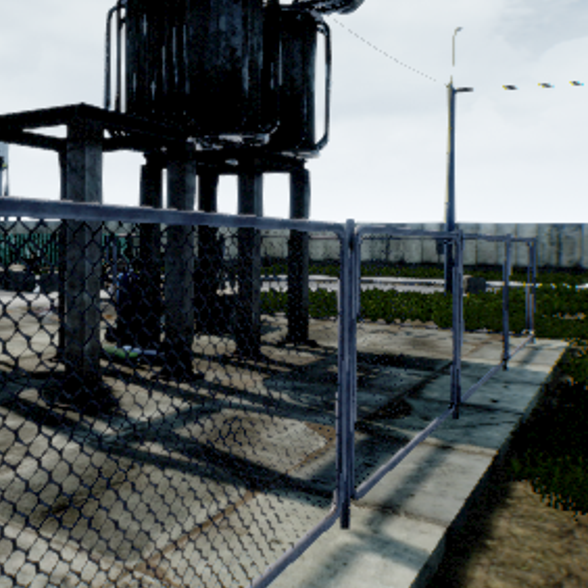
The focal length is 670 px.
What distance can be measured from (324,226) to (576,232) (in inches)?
1848

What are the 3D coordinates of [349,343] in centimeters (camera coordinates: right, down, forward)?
(34, 33, 495)

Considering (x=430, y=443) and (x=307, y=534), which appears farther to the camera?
(x=430, y=443)

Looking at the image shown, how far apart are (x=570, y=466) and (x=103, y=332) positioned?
32.5 feet

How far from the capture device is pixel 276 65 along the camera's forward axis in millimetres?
11075

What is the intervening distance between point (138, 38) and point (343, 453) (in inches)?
338

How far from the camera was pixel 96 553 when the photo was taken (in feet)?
14.1

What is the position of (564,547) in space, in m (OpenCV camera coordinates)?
(1.89, 1.83, 5.60)

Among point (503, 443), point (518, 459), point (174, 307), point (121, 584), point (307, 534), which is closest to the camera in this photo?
point (121, 584)

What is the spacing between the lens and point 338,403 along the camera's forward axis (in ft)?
16.1

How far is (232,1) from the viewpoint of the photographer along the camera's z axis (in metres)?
10.8

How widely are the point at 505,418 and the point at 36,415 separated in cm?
551

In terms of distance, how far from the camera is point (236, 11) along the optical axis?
1084cm

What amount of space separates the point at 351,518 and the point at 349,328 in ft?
4.80

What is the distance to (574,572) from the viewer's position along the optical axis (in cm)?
520

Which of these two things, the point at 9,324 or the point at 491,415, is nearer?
the point at 491,415

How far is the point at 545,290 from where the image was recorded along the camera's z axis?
21.0 m

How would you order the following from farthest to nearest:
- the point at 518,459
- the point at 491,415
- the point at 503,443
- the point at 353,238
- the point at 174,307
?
the point at 174,307, the point at 491,415, the point at 503,443, the point at 518,459, the point at 353,238

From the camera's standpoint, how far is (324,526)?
15.3ft

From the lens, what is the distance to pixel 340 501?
493 centimetres

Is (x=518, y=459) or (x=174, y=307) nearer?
(x=518, y=459)

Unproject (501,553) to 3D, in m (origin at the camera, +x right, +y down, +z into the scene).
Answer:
(1.40, 1.84, 5.38)

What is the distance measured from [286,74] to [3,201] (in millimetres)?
11869
